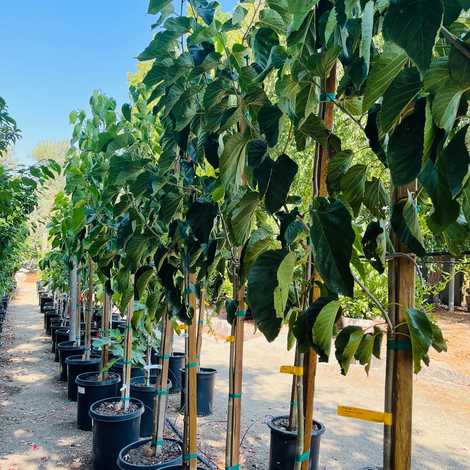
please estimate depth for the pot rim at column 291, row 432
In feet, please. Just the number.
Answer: 11.8
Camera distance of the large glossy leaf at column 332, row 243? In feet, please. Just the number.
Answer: 6.5
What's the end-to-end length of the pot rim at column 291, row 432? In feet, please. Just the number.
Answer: 1.1
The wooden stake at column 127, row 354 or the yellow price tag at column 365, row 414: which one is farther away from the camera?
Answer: wooden stake
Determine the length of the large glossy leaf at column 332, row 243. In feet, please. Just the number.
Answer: 1.0
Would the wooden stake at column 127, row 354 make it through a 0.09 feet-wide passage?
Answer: no
